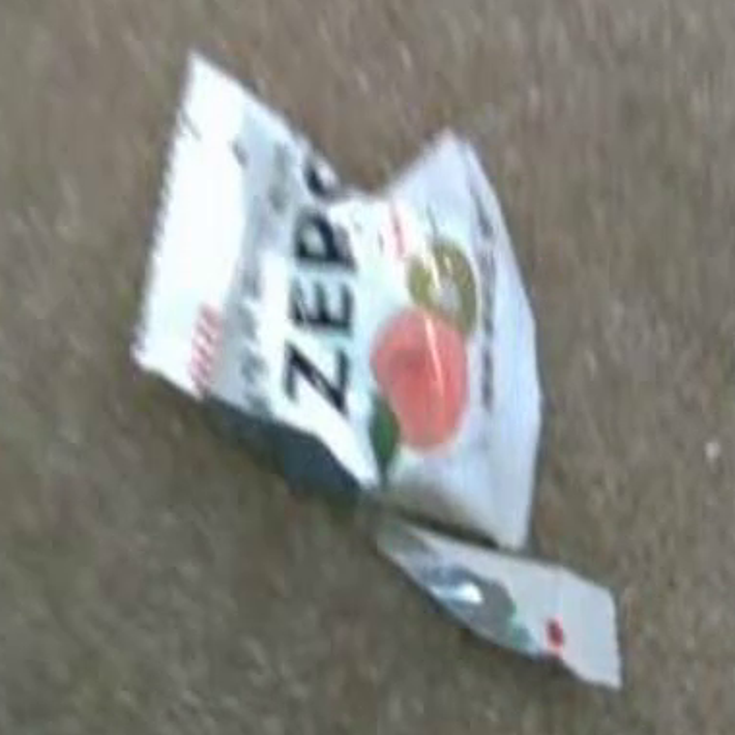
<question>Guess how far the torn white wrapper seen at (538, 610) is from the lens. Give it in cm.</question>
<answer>18.4</answer>
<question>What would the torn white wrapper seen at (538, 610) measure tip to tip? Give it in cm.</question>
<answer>4.9</answer>
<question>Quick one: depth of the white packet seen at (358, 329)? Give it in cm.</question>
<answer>19.0</answer>
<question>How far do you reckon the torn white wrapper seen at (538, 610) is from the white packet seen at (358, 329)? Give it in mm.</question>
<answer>55</answer>
